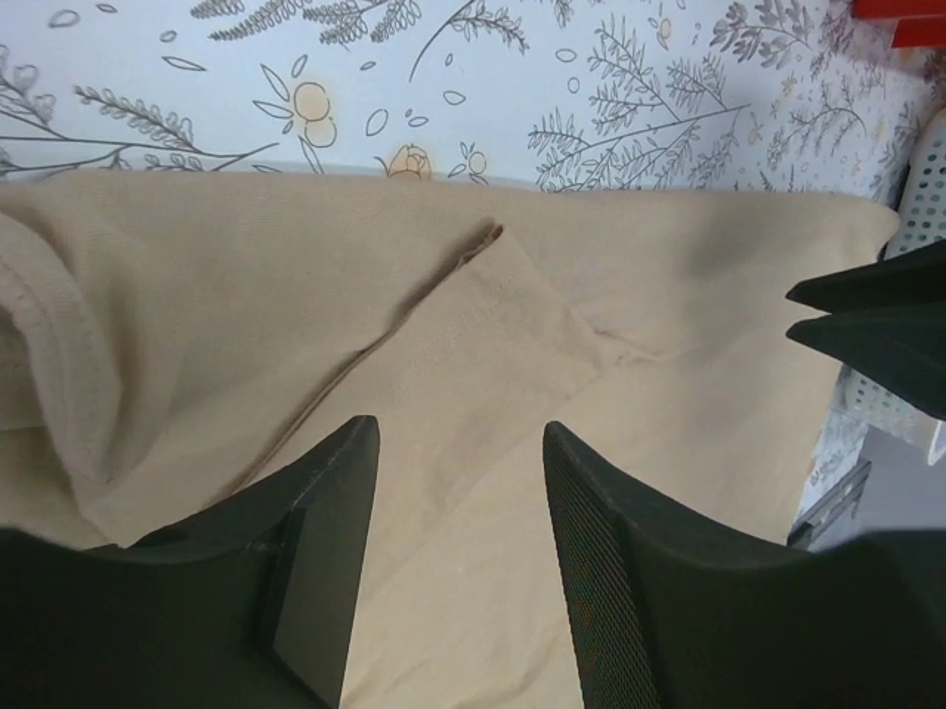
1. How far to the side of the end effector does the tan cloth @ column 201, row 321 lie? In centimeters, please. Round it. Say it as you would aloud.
left by seven centimetres
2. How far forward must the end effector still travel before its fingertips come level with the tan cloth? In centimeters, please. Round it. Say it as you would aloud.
three centimetres
